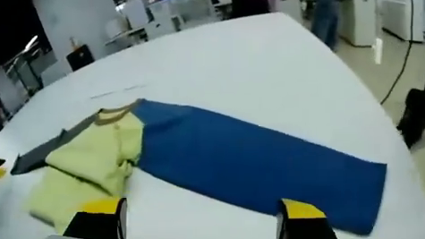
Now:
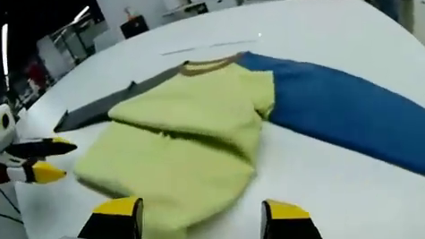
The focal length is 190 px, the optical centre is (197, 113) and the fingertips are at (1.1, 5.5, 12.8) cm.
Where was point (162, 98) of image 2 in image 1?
[77, 148]
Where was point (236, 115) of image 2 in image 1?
[108, 167]
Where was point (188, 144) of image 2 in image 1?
[88, 187]
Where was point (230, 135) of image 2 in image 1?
[103, 183]
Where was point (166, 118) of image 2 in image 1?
[77, 166]
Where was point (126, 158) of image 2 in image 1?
[57, 197]
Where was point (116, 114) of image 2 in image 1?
[51, 160]
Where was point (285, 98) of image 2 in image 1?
[151, 148]
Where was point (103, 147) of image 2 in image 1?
[44, 187]
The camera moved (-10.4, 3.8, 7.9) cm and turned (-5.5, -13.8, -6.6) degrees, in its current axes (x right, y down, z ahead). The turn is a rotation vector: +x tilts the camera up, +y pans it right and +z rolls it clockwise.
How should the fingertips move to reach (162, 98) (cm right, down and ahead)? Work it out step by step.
Same point in image 1: (77, 148)
Lens distortion: too large to triangulate
Estimated depth ≈ 26.9 cm
Right of the camera = (x - centre x) × depth / focal length = (162 - 197) × 26.9 / 190 = -5.0 cm
Down from the camera = (y - centre y) × depth / focal length = (98 - 113) × 26.9 / 190 = -2.1 cm
From the fingertips = (right, down, depth) - fingertips = (-5.0, -2.1, 26.9) - (1.1, 5.5, 12.8) = (-6.1, -7.6, 14.1) cm
Between the fingers? no
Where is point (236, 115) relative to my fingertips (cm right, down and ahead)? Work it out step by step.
Same point in image 1: (108, 167)
Lens distortion: too large to triangulate
Estimated depth ≈ 17.7 cm
Right of the camera = (x - centre x) × depth / focal length = (236 - 197) × 17.7 / 190 = 3.6 cm
Down from the camera = (y - centre y) × depth / focal length = (115 - 113) × 17.7 / 190 = 0.2 cm
From the fingertips = (right, down, depth) - fingertips = (3.6, 0.2, 17.7) - (1.1, 5.5, 12.8) = (2.5, -5.3, 4.9) cm
Between the fingers? no
